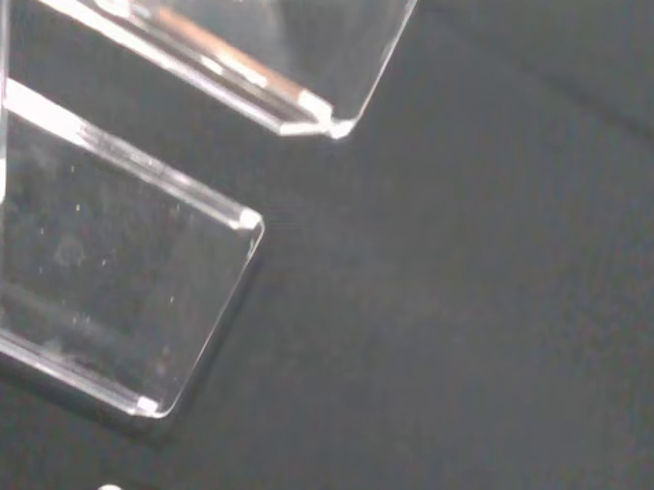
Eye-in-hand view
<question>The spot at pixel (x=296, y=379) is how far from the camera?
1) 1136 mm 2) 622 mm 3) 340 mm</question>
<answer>3</answer>
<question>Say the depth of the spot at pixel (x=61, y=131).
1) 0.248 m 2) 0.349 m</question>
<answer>2</answer>
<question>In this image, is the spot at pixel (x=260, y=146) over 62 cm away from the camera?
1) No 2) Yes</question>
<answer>1</answer>
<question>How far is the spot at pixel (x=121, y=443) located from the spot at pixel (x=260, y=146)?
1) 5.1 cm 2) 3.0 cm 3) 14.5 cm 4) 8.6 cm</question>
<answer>3</answer>
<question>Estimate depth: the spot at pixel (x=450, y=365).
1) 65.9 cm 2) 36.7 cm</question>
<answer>2</answer>
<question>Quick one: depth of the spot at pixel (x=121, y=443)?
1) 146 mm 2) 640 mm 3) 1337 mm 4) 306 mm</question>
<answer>4</answer>
